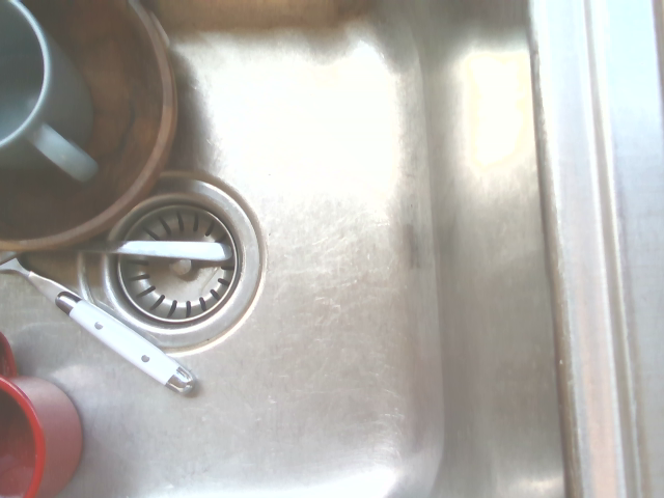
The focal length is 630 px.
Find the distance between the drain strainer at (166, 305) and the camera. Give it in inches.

17.0 inches.

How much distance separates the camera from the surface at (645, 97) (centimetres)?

22.0 centimetres.

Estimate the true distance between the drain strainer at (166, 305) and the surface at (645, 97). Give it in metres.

0.320 metres.

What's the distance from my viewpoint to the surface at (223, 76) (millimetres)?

430 millimetres.

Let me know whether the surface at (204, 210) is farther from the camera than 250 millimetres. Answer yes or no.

Yes.

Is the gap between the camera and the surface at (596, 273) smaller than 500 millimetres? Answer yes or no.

Yes.

